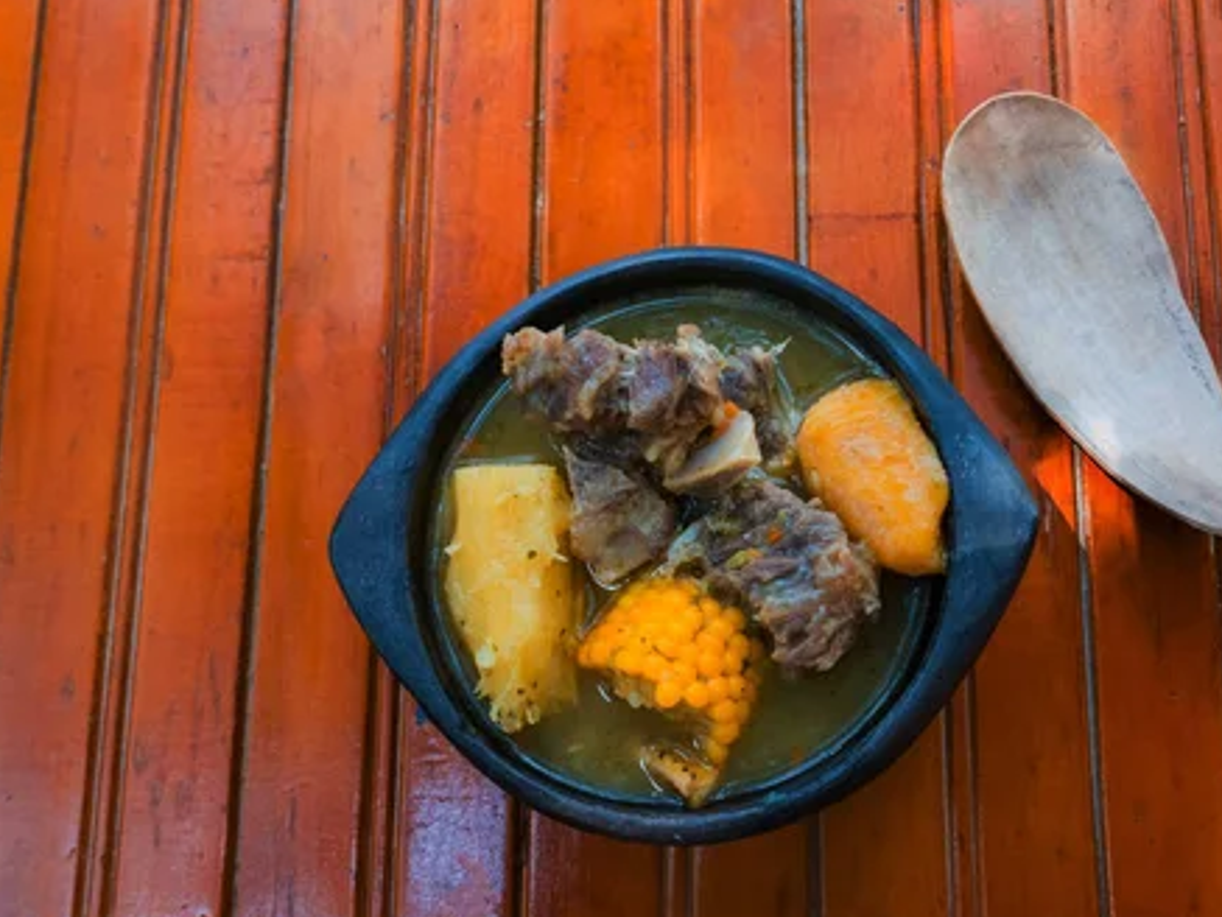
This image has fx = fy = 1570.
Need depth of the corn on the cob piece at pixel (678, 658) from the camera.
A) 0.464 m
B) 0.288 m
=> A
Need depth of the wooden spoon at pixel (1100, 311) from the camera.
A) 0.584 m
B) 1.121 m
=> A
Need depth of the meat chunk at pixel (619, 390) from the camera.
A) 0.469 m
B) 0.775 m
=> A
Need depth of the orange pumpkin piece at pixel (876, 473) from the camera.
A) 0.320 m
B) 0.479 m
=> B
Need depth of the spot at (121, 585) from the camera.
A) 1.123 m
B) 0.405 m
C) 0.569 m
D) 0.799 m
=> C
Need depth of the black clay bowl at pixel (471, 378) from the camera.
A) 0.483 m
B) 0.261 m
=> A
